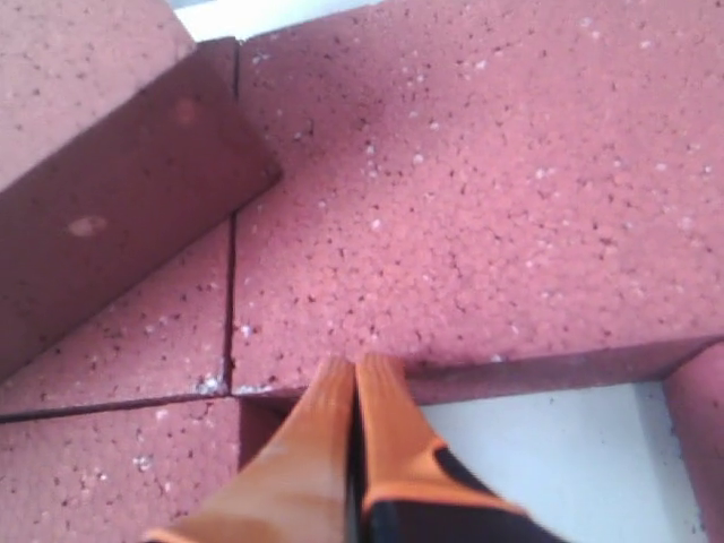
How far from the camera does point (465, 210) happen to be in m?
0.14

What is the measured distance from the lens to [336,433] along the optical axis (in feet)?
0.28

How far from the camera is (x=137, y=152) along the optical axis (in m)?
0.12

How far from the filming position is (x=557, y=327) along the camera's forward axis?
0.400 feet

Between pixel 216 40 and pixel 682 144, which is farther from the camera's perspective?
pixel 216 40

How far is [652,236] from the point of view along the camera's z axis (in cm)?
12.5

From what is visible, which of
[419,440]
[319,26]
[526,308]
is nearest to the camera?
[419,440]

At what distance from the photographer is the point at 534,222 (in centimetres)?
13.2

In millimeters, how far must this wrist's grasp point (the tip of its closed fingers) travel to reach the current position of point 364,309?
22

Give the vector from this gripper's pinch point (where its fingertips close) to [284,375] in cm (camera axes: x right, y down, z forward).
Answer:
(-1.7, -0.2, 1.2)

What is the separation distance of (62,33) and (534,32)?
0.382 ft

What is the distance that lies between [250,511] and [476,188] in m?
0.10

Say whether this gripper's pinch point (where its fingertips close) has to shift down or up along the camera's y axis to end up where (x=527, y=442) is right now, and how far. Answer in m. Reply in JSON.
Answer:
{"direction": "down", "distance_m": 0.024}

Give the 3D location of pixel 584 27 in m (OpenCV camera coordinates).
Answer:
(0.060, -0.059, 0.150)

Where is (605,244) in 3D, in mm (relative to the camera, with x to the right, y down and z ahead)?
(55, -1, 126)

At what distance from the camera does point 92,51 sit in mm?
117

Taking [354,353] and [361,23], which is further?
[361,23]

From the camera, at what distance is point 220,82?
0.402 feet

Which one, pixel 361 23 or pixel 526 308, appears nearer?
pixel 526 308

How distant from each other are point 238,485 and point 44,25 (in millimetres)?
109

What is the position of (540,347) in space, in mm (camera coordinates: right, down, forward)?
(39, 22, 121)

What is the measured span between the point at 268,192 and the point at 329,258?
0.03 metres

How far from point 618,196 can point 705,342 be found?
1.43 inches

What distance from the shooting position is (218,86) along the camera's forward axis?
4.84 inches

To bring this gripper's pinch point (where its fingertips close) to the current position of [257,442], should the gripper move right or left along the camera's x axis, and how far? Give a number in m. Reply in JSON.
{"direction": "left", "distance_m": 0.025}

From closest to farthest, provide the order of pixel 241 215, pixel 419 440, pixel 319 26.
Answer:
pixel 419 440
pixel 241 215
pixel 319 26
